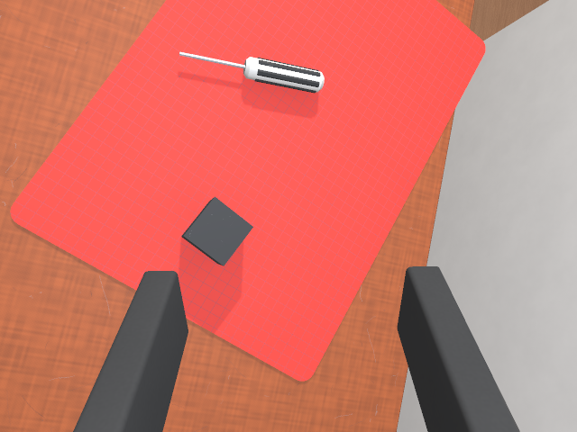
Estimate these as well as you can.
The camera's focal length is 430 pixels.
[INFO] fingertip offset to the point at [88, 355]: 154 mm to the left, 180 mm down and 136 mm forward
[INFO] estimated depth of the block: 324 mm
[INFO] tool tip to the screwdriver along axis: 284 mm
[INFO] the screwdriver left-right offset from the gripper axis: 12 mm to the left
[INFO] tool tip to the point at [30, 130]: 300 mm
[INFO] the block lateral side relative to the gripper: left
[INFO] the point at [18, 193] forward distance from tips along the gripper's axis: 195 mm
